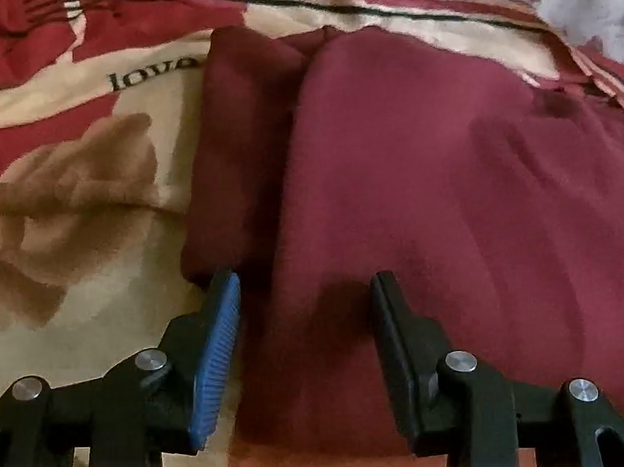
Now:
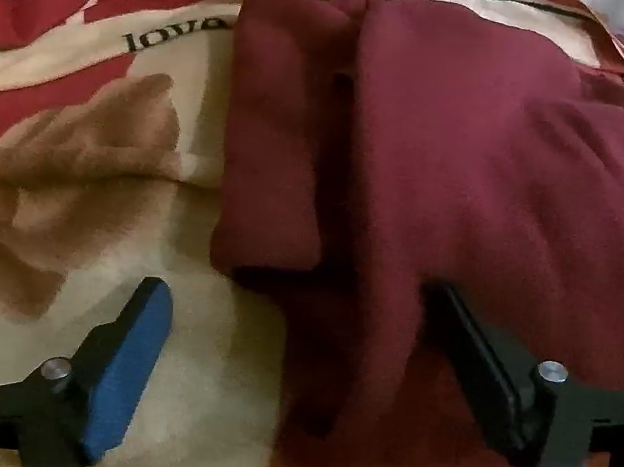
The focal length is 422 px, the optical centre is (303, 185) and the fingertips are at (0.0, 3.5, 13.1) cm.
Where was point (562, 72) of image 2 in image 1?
[511, 90]
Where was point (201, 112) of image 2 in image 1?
[176, 147]
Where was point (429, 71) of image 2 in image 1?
[368, 106]
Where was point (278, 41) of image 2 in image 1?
[239, 82]
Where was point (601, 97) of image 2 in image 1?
[552, 111]
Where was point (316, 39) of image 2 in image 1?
[272, 78]
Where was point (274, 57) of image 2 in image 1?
[236, 96]
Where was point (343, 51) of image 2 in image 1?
[292, 90]
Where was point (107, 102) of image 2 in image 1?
[96, 139]
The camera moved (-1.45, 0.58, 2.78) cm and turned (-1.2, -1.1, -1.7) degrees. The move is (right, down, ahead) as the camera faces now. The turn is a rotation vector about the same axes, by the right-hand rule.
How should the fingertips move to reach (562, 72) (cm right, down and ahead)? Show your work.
Same point in image 1: (511, 90)
Lens distortion: too large to triangulate
Depth by eye ≈ 20.5 cm
Right of the camera ≈ 15.0 cm
Down from the camera ≈ -6.6 cm
Offset = (right, down, depth) − fingertips = (15.0, -6.6, 20.5) − (0.0, 3.5, 13.1) = (15.0, -10.1, 7.4) cm
Between the fingers? no
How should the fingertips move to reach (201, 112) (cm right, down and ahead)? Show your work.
Same point in image 1: (176, 147)
Lens distortion: small
With the camera's turn undone = (176, 147) rotated by (1.2, 1.1, 1.7) degrees = (186, 135)
Parallax in y = 135 − 112 = 23 px
Pixels from centre = 135 − 185 = -50 px
Depth = (focal length × move down − pixels from centre × move ahead) ÷ parallax = (422 × 0.58 − (-50) × 2.78) ÷ 23 = (244.76 − (-139)) ÷ 23 = 383.76 ÷ 23 = 16.7 cm
Right of the camera = (x − centre x) × depth ÷ focal length = (201 − 303) × 16.7 ÷ 422 = -4.0 cm
Down from the camera = (y − centre y) × depth ÷ focal length = (112 − 185) × 16.7 ÷ 422 = -2.9 cm
Offset = (right, down, depth) − fingertips = (-4.0, -2.9, 16.7) − (0.0, 3.5, 13.1) = (-4.0, -6.4, 3.6) cm
Between the fingers? no
